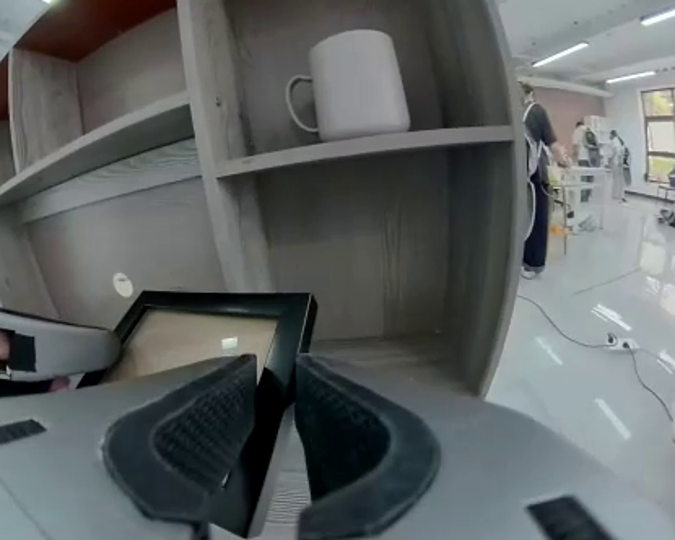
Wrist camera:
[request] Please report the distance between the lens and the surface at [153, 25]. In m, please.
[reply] 0.183 m.
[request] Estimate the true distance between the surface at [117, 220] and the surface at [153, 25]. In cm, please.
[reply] 32.8 cm.
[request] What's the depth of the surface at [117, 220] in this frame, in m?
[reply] 0.301 m.
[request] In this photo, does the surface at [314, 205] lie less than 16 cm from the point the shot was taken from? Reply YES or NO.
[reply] NO.
